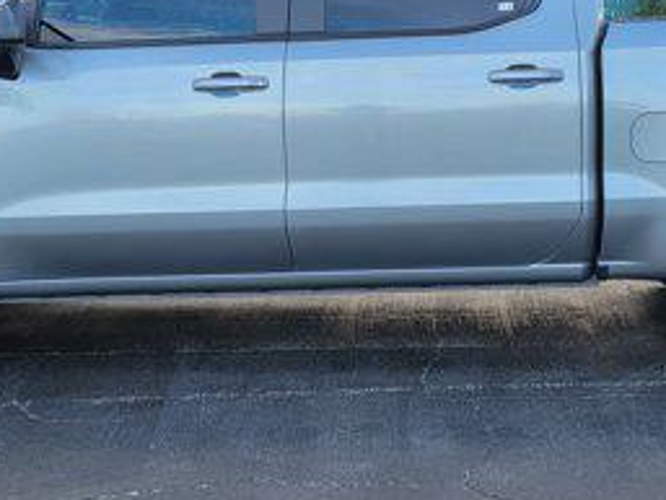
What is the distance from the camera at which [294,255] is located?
197 inches

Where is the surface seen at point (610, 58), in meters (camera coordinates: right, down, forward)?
(1.10, -0.76, 4.82)

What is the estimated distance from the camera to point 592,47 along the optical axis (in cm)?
486

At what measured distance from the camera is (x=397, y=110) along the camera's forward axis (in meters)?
4.84

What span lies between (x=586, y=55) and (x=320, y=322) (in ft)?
6.68

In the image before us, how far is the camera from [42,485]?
14.1ft

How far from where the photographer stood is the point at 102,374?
17.9 feet

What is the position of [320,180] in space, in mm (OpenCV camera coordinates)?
(-50, -279, 4907)

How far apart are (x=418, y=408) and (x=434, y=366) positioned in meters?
0.52

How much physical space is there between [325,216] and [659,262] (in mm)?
1371

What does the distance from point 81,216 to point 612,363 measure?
2.37 meters

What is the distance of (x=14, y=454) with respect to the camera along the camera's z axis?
4594mm

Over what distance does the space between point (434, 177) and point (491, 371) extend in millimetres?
968

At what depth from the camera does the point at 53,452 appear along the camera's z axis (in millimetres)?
4600

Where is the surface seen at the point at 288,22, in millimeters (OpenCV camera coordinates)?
(-176, -912, 4913)

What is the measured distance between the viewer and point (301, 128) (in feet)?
15.9

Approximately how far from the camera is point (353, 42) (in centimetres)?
488

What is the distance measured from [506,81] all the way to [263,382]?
5.32ft
